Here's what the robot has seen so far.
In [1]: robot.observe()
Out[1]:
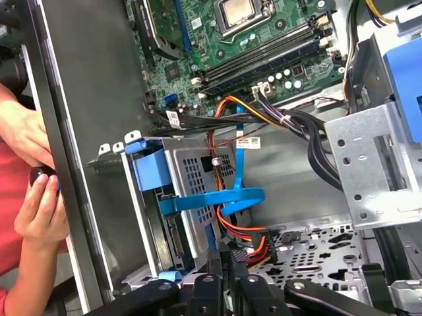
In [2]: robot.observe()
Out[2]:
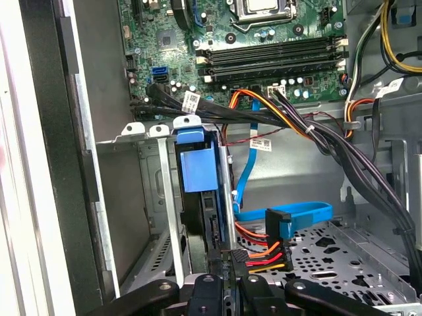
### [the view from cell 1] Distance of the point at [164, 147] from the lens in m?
0.213 m.

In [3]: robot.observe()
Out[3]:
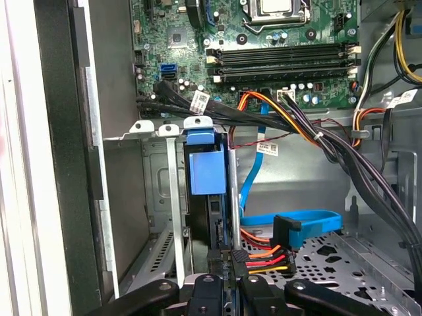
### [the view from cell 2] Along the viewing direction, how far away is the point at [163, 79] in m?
0.294 m.

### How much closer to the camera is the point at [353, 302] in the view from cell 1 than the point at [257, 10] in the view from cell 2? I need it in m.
0.189 m.

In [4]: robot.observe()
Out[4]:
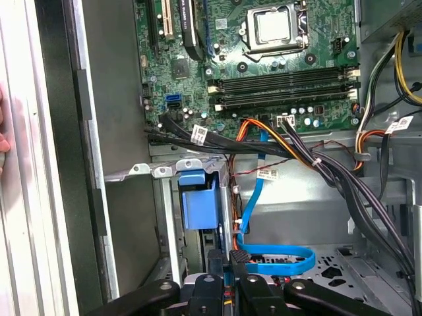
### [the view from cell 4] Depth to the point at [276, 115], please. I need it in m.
0.296 m.

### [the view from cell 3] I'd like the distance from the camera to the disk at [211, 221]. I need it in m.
0.171 m.

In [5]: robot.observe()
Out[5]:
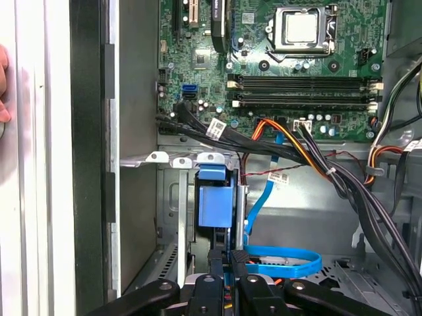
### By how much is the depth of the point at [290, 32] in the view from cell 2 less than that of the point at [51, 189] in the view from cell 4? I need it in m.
0.077 m.

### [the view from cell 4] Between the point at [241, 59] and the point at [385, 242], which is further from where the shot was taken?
The point at [241, 59].

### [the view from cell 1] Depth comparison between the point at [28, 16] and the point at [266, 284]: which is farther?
The point at [28, 16].

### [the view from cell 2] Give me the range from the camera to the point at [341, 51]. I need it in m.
0.280 m.

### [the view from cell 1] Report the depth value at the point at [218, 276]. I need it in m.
0.117 m.

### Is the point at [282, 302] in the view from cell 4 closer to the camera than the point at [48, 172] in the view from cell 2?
Yes.

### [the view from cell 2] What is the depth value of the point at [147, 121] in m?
0.309 m.

